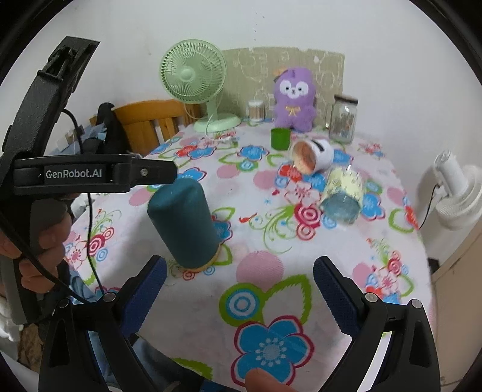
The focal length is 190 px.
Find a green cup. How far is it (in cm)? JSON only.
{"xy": [280, 135], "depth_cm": 42.2}
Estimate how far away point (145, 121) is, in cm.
81.6
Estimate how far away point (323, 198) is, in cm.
25.8
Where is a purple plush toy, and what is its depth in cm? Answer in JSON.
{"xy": [295, 90], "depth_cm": 47.6}
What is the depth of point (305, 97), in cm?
47.6
